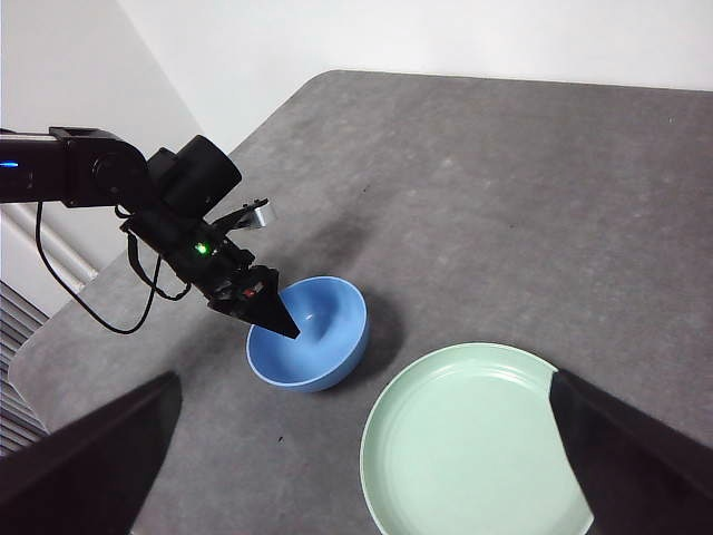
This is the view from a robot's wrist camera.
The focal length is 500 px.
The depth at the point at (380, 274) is 612 mm.
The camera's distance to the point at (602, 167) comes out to 610 mm.
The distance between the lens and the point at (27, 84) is 1149 mm.
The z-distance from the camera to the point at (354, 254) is 649 mm.
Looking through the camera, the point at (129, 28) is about 1281 mm away.
